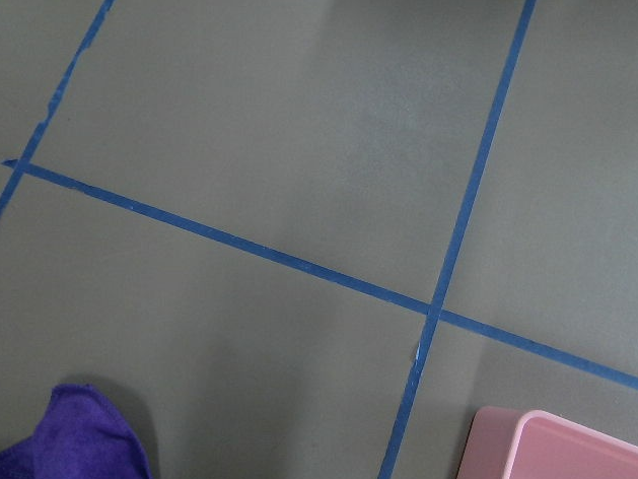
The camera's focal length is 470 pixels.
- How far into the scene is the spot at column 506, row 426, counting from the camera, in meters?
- I'd estimate 0.319 m.
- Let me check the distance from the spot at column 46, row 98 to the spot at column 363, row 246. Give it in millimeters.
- I get 334 mm.
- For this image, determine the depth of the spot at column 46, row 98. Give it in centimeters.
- I'd say 44.9 cm.
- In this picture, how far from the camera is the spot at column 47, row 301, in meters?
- That's 0.412 m.
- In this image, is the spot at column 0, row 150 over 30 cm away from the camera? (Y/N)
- Y
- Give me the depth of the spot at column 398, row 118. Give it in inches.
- 17.8 in.
